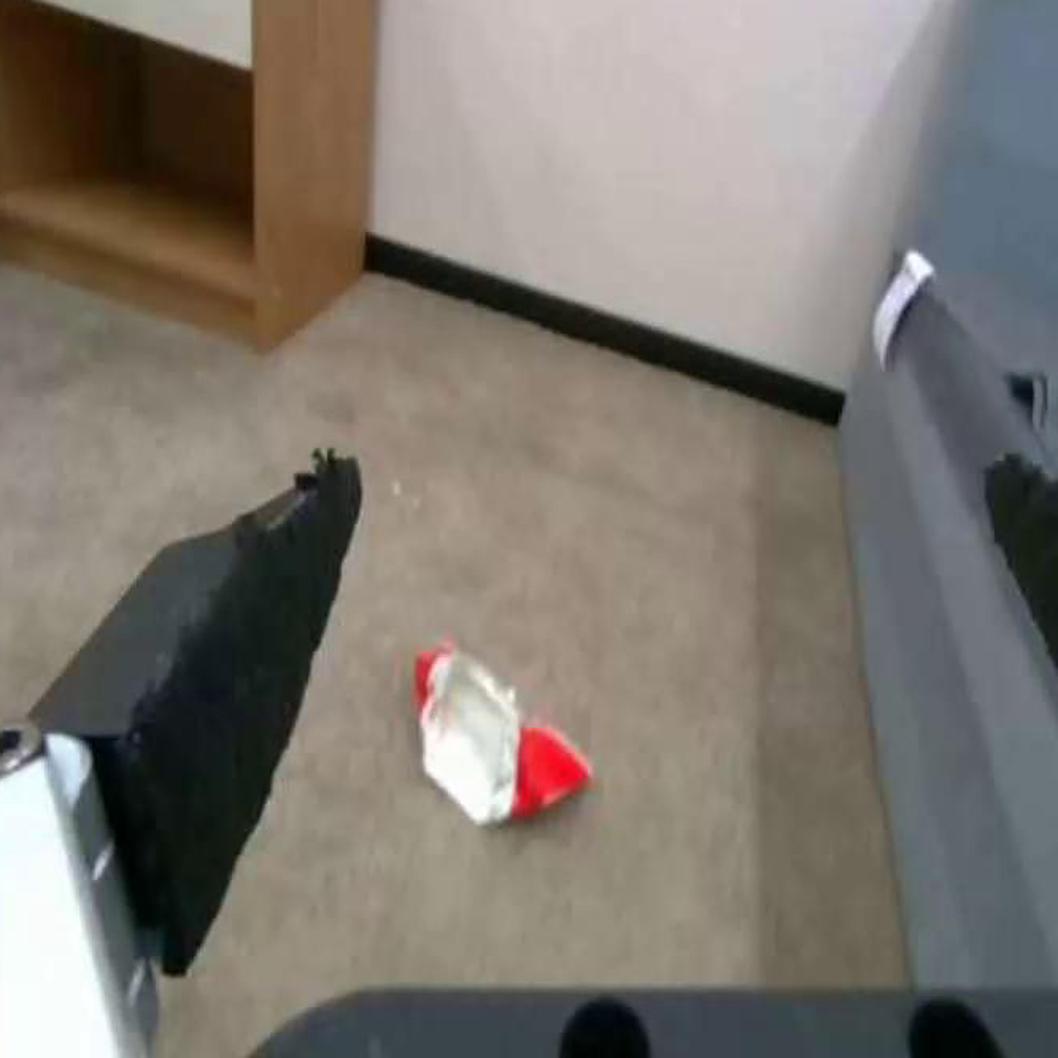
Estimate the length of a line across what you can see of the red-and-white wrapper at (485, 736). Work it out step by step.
Actual size ≈ 8.6 cm
Opposite edges: (438, 784), (516, 706)
Size in the image = sqrt((516 - 438)^2 + (784 - 706)^2) = 110 px
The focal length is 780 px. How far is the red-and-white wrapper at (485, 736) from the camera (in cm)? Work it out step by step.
Depth = focal length * actual size / size in the image = 780 * 8.6 / 110 = 61.0 cm
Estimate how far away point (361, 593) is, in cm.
75.7
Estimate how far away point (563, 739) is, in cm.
65.0
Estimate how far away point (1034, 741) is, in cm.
44.3
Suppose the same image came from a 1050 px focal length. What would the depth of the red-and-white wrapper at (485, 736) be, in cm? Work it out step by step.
Depth = focal length * actual size / size in the image = 1050 * 8.6 / 110 = 82.1 cm
